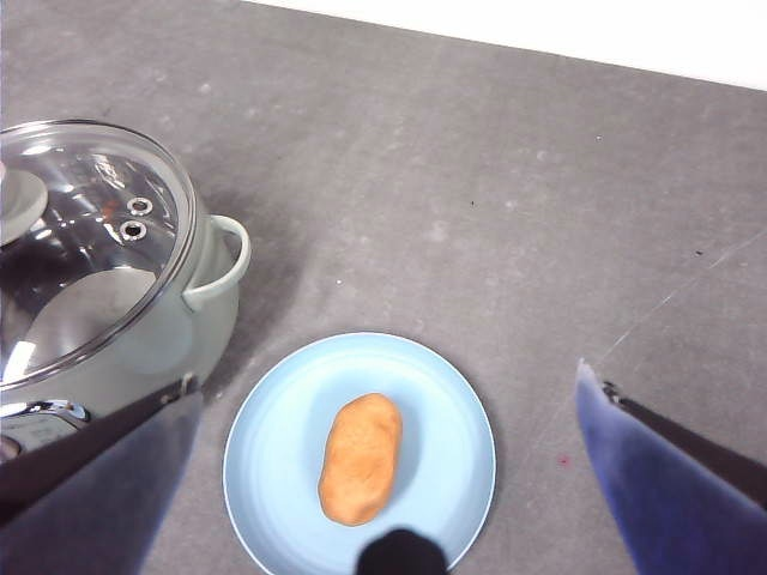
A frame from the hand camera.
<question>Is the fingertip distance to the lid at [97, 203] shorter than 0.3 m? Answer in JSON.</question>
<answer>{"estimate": false}</answer>
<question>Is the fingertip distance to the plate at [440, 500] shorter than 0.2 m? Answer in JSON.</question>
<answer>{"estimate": false}</answer>
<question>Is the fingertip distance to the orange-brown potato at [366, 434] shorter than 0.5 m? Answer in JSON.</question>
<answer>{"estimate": true}</answer>
